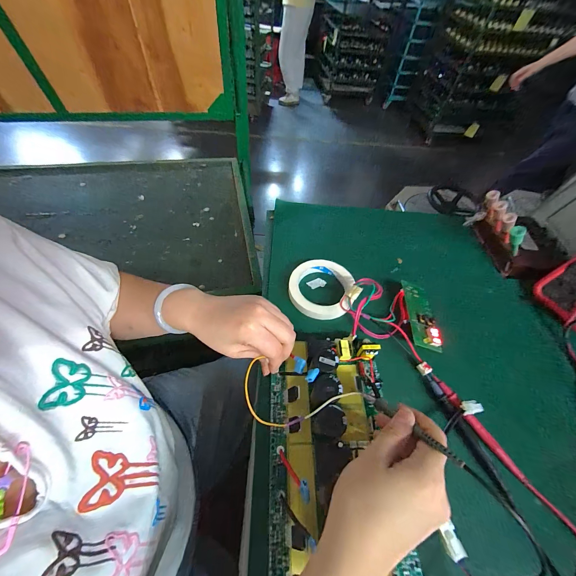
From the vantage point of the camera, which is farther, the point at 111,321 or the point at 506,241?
the point at 506,241

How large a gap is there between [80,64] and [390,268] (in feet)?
2.684

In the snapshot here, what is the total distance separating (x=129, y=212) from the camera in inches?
26.80

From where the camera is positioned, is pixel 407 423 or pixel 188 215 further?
pixel 188 215

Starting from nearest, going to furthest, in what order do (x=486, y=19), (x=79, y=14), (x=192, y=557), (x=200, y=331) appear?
(x=200, y=331) → (x=192, y=557) → (x=79, y=14) → (x=486, y=19)

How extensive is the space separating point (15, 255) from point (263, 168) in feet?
6.352

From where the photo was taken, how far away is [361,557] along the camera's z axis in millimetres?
165

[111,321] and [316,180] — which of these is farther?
[316,180]

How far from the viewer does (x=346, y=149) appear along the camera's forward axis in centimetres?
206.6

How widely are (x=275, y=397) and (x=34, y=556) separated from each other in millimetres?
214

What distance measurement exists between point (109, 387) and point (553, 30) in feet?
9.668

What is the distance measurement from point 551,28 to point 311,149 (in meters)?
1.661

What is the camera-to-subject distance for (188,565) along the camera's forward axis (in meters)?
0.405

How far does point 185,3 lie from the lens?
1.754ft

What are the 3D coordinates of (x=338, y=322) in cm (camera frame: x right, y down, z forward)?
(7.4, 5.0, 38.4)

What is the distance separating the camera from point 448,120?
217.5 cm

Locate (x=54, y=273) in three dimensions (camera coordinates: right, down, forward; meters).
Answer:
(-0.218, -0.014, 0.243)

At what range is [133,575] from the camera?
0.677 ft

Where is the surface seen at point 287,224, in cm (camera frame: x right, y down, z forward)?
(-0.2, -13.2, 53.9)

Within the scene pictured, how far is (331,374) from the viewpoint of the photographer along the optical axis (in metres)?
0.287

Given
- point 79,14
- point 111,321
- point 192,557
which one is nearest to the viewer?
point 111,321

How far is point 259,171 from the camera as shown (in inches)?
75.42

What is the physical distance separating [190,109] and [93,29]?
0.218m
